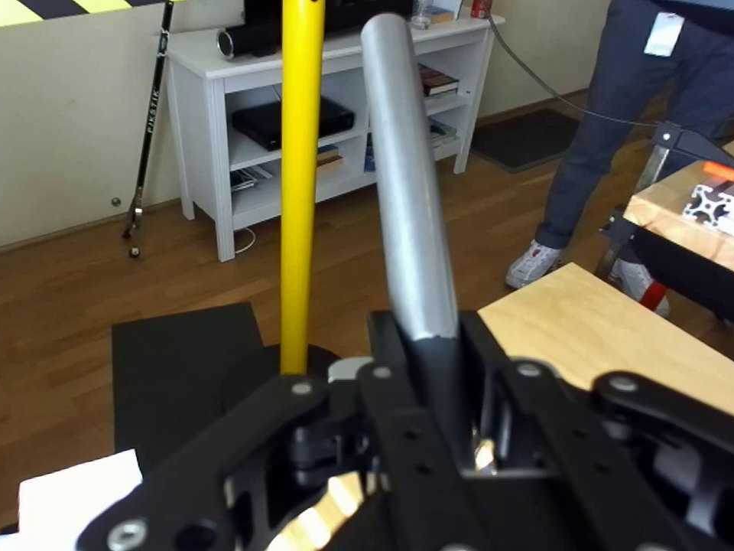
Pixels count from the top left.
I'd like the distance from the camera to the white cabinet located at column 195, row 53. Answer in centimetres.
153.1 cm

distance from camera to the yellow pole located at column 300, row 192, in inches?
39.2 in

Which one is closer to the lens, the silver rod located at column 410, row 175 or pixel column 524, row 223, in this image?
the silver rod located at column 410, row 175

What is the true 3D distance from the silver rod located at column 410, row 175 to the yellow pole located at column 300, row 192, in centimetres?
85.1 cm

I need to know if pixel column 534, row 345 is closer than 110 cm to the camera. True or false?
true

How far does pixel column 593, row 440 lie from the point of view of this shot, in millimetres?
99 mm

